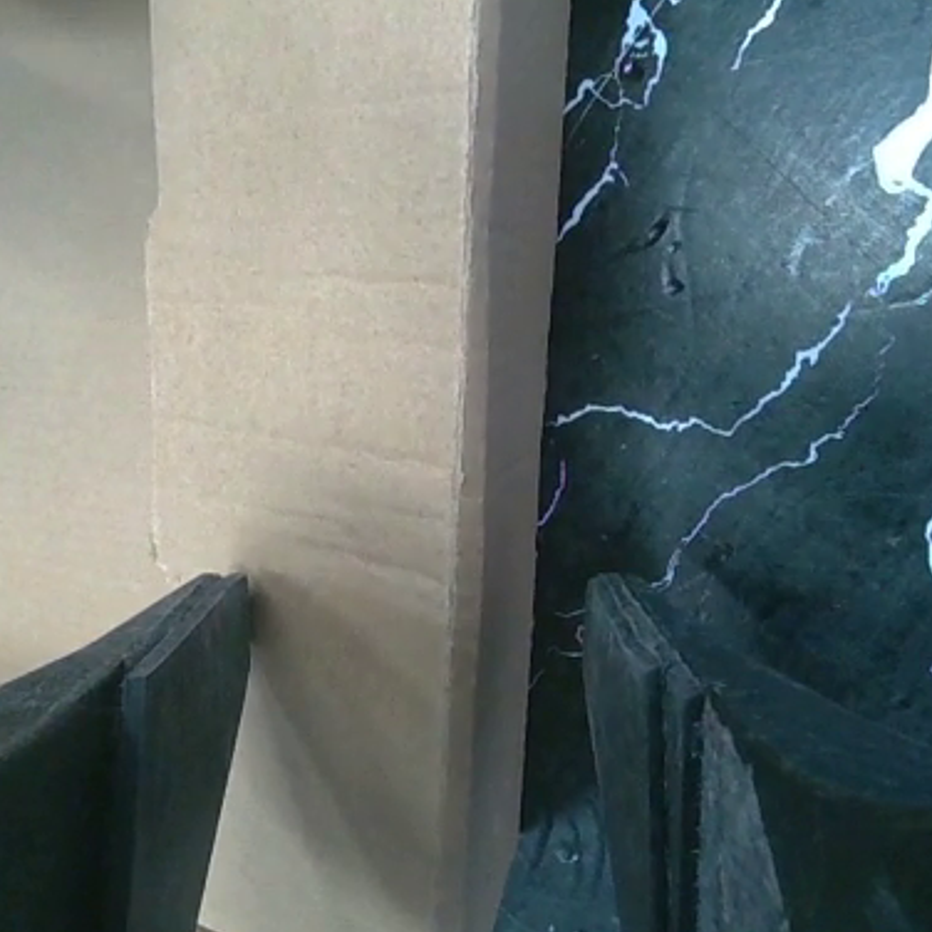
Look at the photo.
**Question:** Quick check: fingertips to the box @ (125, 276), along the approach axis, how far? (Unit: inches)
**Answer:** 3.7

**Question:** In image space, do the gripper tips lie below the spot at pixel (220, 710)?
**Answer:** no

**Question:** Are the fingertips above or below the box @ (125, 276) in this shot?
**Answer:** below

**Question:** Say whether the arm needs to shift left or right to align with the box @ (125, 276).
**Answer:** left

